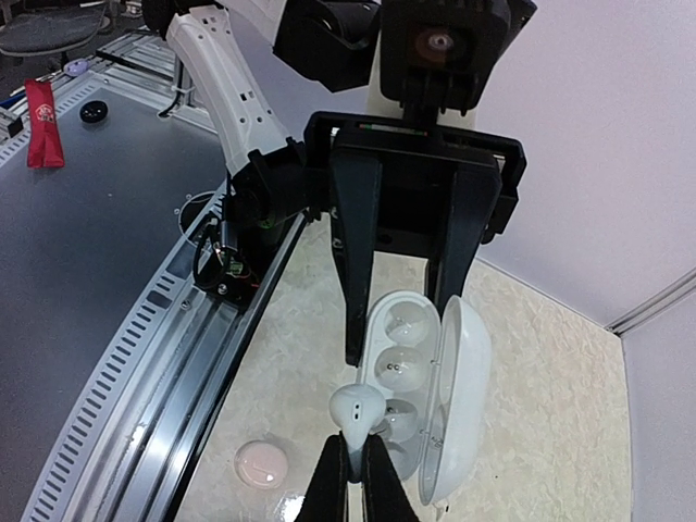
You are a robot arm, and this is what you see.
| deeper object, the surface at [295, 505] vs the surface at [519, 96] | the surface at [519, 96] |
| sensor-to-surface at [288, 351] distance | 16.0 in |
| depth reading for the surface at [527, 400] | 19.0 in |
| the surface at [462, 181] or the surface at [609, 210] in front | the surface at [462, 181] |
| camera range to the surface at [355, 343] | 4.9 in |
